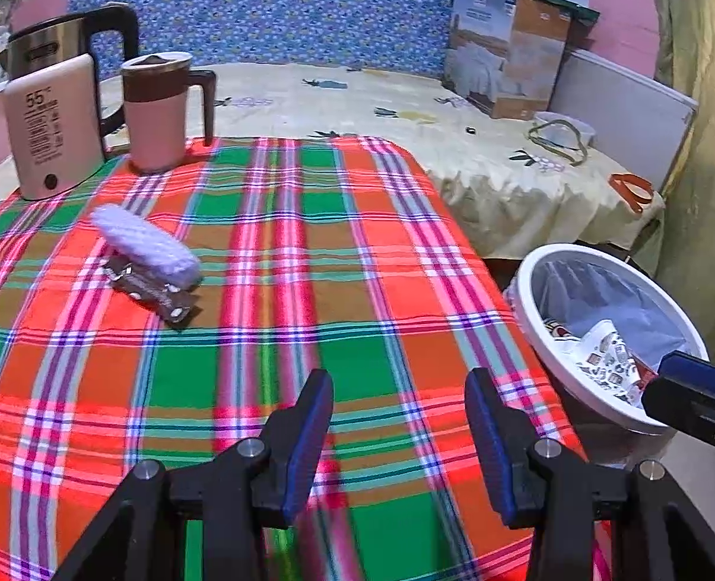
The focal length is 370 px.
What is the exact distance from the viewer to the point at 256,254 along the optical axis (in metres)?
0.286

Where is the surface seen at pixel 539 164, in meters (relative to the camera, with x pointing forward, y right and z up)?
(0.777, 0.438, 0.309)

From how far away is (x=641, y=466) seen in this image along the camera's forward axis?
0.058m

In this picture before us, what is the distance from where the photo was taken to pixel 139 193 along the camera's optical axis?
1.115ft

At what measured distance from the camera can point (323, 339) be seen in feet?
0.767

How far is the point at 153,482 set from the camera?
6.5 cm

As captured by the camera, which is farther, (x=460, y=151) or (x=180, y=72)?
(x=460, y=151)

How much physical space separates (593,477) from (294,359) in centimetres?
18.1

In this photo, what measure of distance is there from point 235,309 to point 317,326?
0.191 feet

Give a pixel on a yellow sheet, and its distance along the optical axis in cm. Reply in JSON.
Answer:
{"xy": [403, 112], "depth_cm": 95.1}

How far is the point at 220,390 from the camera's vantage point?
0.196 m

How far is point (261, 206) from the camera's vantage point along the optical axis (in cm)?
34.1

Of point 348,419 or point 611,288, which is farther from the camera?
point 611,288

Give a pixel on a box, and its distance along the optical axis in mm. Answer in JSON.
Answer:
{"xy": [504, 53], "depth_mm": 995}

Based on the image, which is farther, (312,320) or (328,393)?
(312,320)

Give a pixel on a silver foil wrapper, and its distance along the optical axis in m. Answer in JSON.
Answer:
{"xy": [157, 294], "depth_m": 0.227}

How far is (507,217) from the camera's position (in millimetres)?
714

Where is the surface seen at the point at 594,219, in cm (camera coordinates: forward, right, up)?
(76.4, 58.5, 17.8)

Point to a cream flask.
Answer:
(48,129)

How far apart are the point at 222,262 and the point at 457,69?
142.0 centimetres

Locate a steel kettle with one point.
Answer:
(45, 41)

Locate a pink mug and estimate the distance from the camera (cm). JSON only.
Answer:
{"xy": [157, 112], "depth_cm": 33.1}

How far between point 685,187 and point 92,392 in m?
1.324
